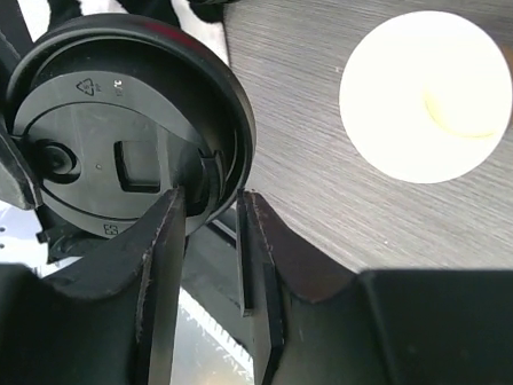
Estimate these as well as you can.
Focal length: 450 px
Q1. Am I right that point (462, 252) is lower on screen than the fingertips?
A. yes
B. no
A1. A.

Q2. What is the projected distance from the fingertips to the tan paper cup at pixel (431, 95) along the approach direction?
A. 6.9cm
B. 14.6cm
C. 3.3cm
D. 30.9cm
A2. B.

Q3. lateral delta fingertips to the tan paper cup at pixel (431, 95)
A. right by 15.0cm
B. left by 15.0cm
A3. A.

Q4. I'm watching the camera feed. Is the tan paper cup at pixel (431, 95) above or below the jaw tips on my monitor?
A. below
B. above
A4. B.

